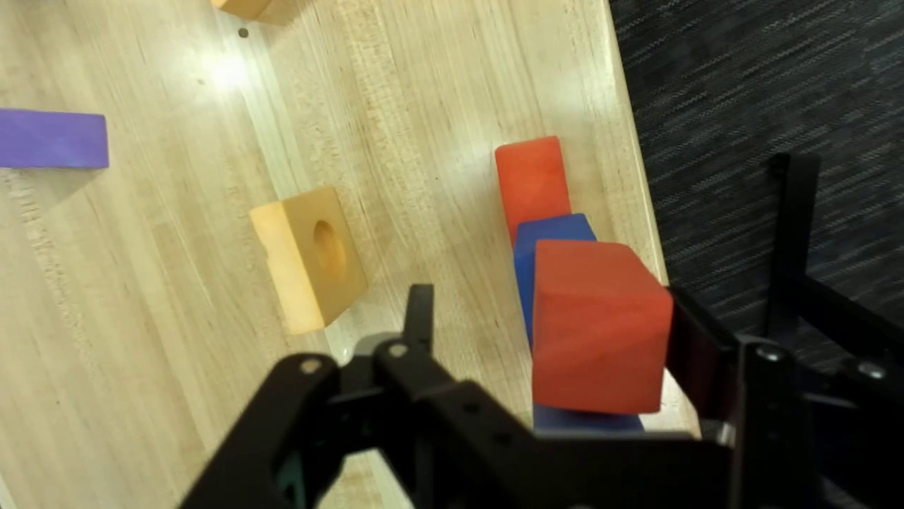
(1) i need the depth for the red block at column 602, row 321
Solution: Its depth is about 14.7 cm.
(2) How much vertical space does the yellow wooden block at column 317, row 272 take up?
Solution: I'd say 7.9 cm.
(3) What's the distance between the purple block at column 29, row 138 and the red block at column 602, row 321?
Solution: Roughly 38.7 cm.
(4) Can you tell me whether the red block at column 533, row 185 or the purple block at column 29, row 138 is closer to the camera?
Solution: The red block.
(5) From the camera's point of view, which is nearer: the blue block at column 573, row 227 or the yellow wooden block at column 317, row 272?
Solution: The blue block is closest.
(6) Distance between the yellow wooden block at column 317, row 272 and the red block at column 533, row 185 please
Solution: That's roughly 13.1 cm.
